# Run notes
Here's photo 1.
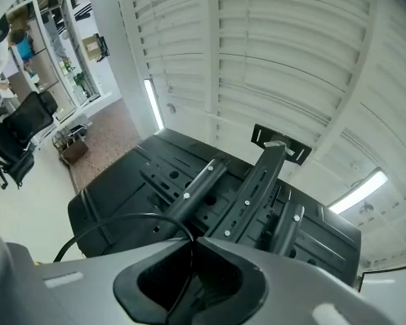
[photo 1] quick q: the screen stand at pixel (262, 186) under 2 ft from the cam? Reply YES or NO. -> YES.
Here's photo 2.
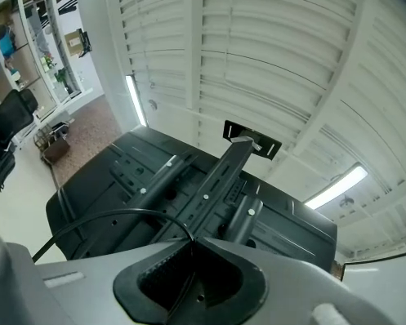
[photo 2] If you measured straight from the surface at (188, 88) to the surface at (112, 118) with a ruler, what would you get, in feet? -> ~13.1 ft.
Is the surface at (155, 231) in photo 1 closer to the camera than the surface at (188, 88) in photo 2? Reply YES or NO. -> YES.
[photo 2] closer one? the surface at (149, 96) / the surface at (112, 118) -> The surface at (149, 96).
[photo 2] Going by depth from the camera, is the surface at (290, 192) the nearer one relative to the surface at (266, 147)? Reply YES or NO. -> NO.
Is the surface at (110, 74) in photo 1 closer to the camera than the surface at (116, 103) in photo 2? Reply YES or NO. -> NO.
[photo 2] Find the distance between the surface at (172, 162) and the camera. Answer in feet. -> ~1.0 ft.
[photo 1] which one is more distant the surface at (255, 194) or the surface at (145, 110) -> The surface at (145, 110).
